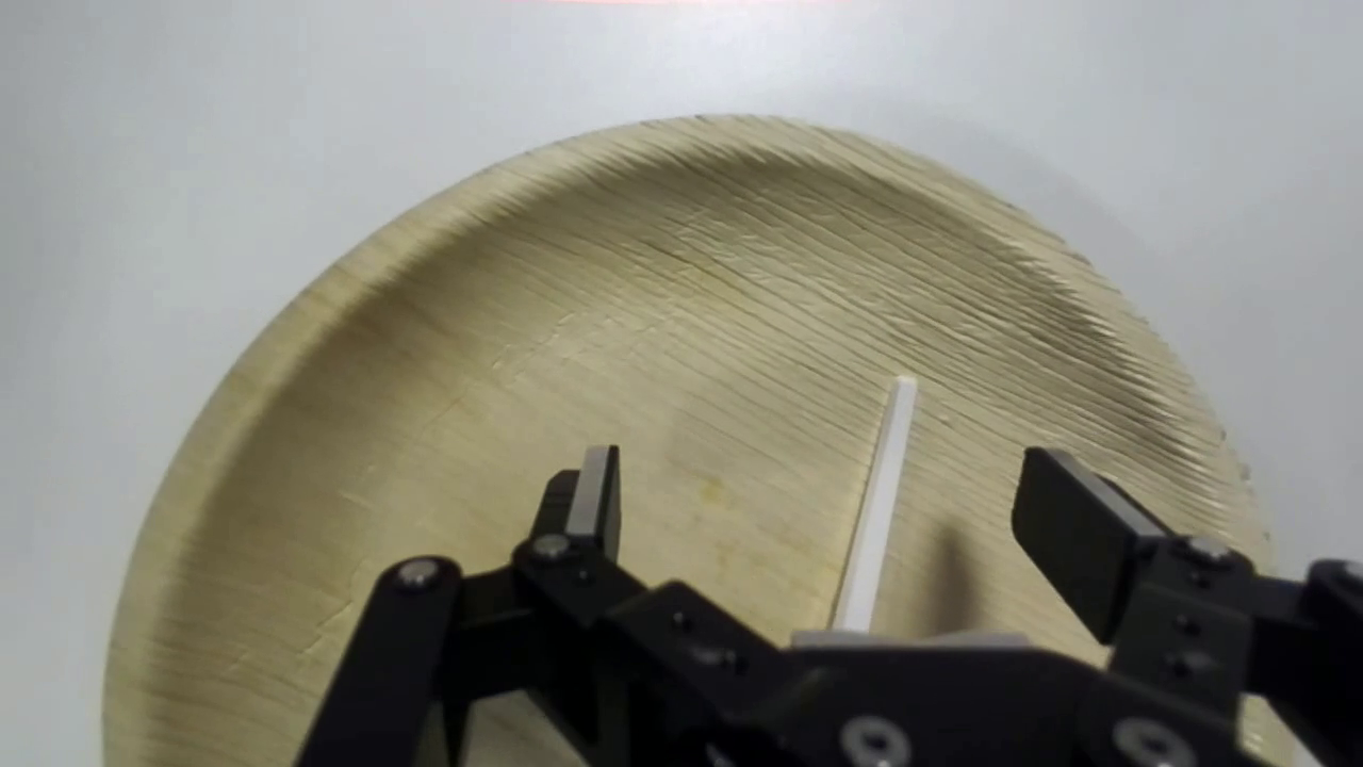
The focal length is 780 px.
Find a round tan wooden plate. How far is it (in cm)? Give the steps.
Pixel: (669, 291)
Edge pixels: (163, 484), (1168, 352)
Span in the image = √((1168 − 163)² + (484 − 352)²) = 1014 px
True span ≈ 21.1 cm
Depth = focal length × true span / span in the image = 780 × 21.1 / 1014 = 16.2 cm
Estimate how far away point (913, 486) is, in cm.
18.9
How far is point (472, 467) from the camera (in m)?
0.176
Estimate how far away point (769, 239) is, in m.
0.179
